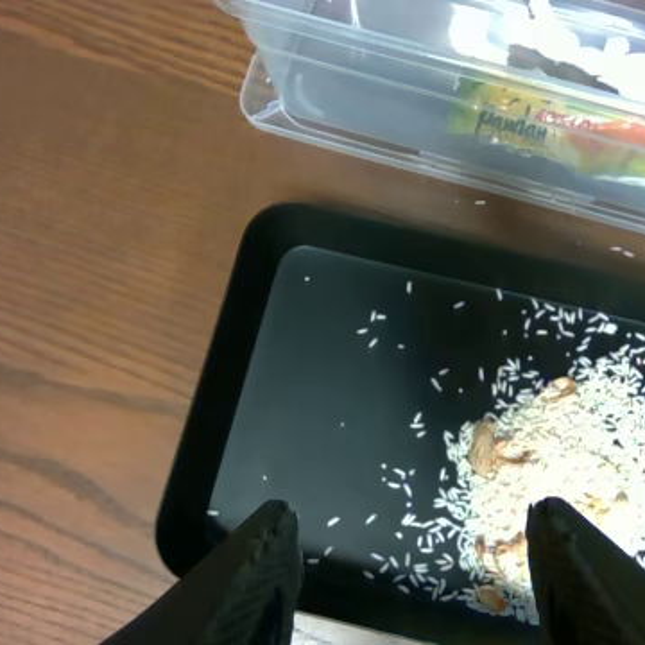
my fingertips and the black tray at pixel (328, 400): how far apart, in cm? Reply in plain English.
The Euclidean distance from the gripper fingertips to the black tray at pixel (328, 400) is 22.1 centimeters.
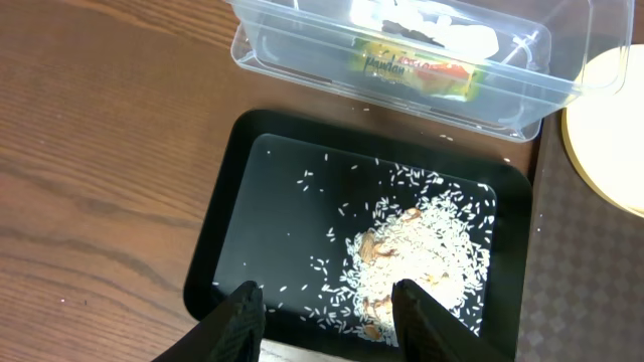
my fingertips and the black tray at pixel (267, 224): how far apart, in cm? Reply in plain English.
The Euclidean distance from the gripper fingertips to the black tray at pixel (267, 224) is 22.2 centimeters.
